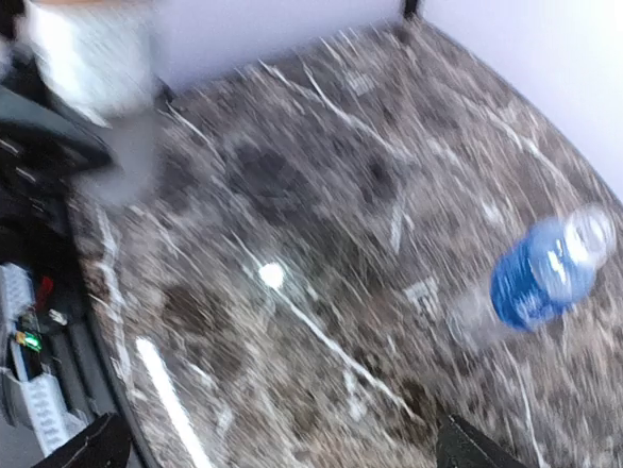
Which way should the gripper move sideways to get away from the white cap seen at <590, 228>, left or right? -> left
Determine whether the gripper lies to the right or left of the blue-labelled bottle seen at <544, 273> in image coordinates. -> left
gripper goes 200 millimeters forward, fingertips short of the white cap seen at <590, 228>? Write 1 for yes and 0 for no. -> 0
Is the gripper's fingertip position short of the blue-labelled bottle seen at <544, 273> after moving 40 millimeters forward? Write 1 for yes and 0 for no. -> 1
